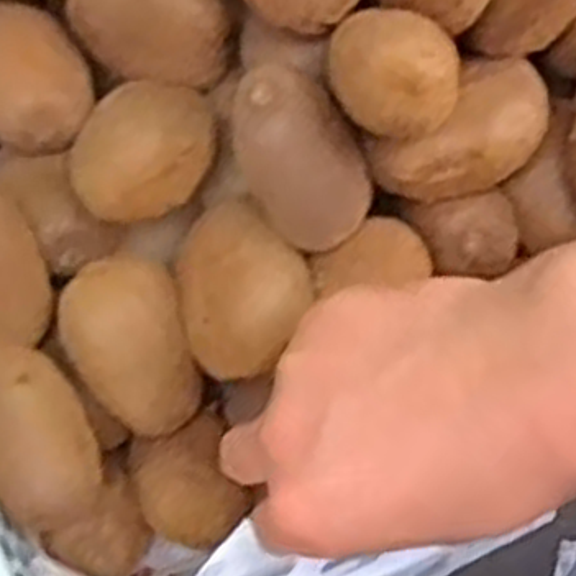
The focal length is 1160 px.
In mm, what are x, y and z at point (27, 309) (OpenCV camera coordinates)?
(-93, 8, 415)

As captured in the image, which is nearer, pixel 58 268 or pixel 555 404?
pixel 555 404

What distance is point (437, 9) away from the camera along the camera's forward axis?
38.9 cm

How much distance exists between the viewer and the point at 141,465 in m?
0.446

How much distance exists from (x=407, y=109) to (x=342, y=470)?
0.409 ft

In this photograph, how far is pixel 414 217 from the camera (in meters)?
0.437

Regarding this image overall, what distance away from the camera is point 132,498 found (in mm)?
439

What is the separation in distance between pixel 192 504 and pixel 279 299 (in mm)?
92

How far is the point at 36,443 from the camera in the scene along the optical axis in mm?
403

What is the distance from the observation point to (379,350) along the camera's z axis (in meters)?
0.326

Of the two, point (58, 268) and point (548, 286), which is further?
point (58, 268)

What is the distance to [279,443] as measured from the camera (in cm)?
33.3

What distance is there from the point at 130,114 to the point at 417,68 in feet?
0.340

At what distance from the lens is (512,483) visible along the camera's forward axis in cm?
30.3

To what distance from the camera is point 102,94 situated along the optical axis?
45.3 cm

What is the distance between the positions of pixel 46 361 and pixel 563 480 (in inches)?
7.87

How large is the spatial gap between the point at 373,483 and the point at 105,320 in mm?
136

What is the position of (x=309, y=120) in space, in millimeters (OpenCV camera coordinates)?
(7, -57, 400)

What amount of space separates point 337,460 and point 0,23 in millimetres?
221

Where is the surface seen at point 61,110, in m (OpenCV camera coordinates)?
(-0.081, -0.063, 0.425)
